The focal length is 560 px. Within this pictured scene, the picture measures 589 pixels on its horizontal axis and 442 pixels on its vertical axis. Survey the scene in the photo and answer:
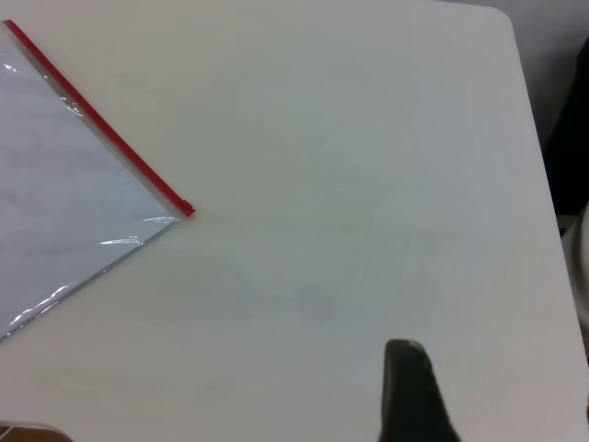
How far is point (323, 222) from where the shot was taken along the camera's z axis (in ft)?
1.812

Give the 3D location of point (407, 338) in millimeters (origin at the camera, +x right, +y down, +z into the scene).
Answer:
(104, 99, 495)

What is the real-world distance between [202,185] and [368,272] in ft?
0.614

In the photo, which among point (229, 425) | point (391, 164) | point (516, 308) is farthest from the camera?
point (391, 164)

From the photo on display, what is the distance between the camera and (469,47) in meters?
0.703

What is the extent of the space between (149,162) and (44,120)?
12.3 cm

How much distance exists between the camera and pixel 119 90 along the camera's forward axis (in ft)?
2.044

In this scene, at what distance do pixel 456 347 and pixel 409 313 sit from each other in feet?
0.160

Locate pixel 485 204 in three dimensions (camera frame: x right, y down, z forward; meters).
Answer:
(0.201, -0.021, 0.577)

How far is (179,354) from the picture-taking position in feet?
1.553

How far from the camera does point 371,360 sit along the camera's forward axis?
48.2 centimetres

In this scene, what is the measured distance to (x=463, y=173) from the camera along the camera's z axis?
0.596 metres

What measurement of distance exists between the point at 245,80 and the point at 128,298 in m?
0.290

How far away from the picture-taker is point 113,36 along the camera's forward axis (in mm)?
668

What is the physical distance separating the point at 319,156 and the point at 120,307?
254 mm

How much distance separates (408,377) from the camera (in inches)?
4.15

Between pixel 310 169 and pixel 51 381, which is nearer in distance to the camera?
pixel 51 381

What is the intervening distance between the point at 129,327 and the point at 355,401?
20.1 centimetres

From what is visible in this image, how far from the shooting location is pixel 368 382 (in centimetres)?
47.2

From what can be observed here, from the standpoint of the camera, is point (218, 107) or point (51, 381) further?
point (218, 107)

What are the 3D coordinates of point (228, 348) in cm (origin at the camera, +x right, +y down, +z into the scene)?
(-5.2, 10.5, 47.9)

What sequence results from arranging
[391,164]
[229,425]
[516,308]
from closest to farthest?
[229,425], [516,308], [391,164]
